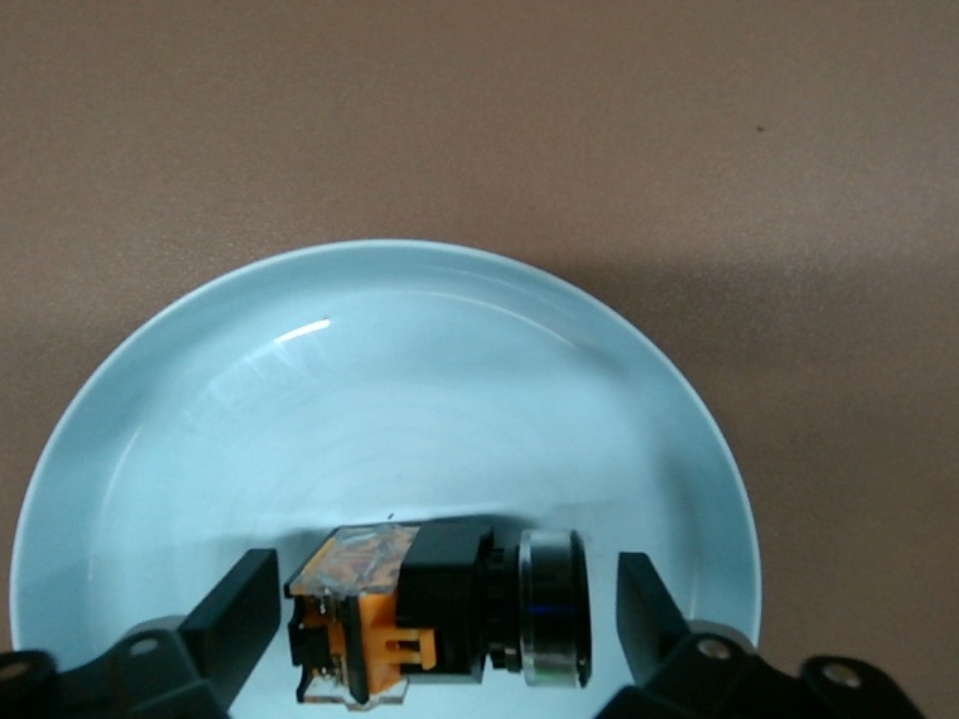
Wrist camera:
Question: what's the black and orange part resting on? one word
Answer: Plate

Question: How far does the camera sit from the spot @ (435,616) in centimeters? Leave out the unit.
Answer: 12.7

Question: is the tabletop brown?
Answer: Yes, the surface is brown.

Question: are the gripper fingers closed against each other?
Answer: No, they're open with a gap between them.

